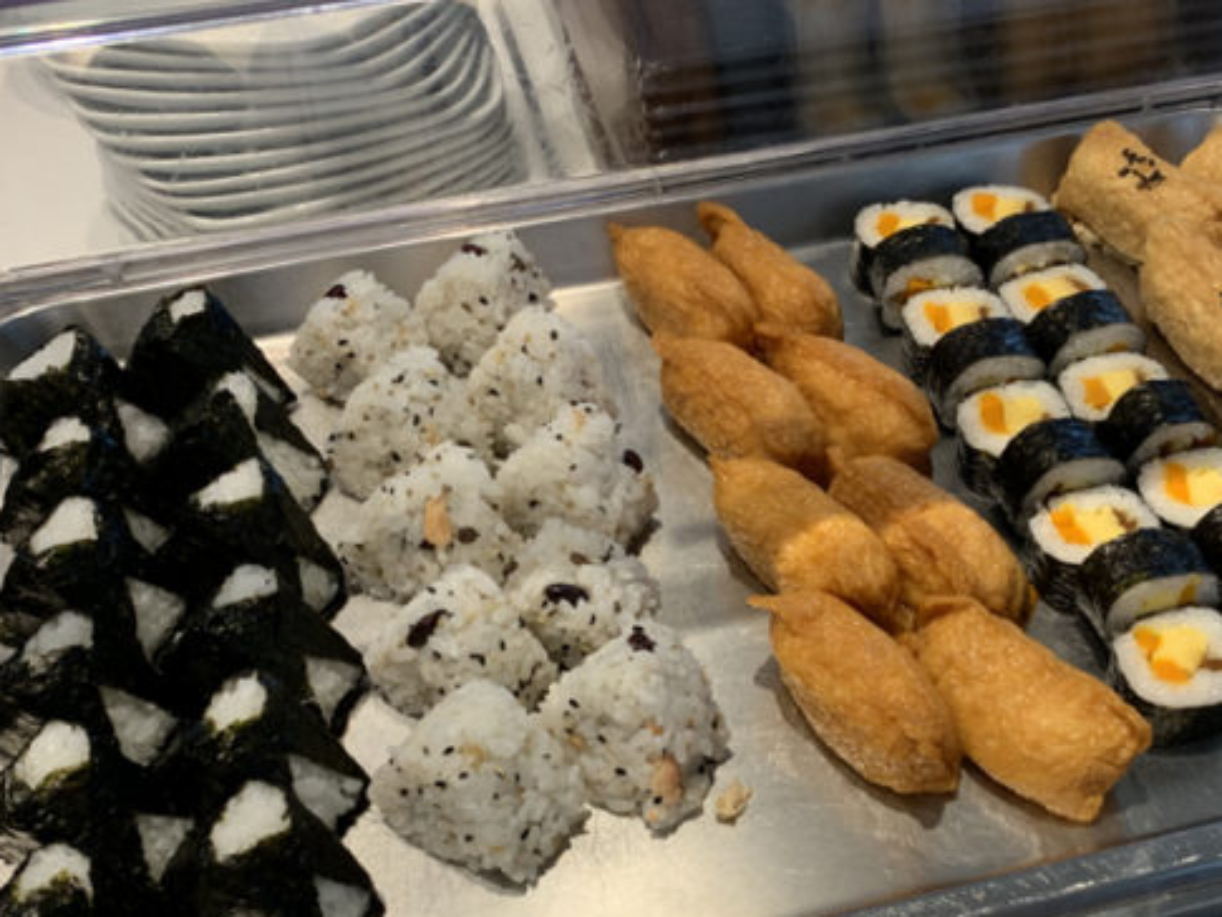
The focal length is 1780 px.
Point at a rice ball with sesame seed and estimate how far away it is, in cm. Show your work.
Position in the image: (482, 787)
Edges: (396, 746), (575, 830)
Apparent size = √((575 - 396)² + (830 - 746)²) = 198 px
Physical size ≈ 5.6 cm
Depth = focal length × physical size / apparent size = 1780 × 5.6 / 198 = 50.3 cm
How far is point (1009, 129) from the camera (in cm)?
71.5
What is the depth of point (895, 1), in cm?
67.5
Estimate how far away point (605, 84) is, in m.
0.683
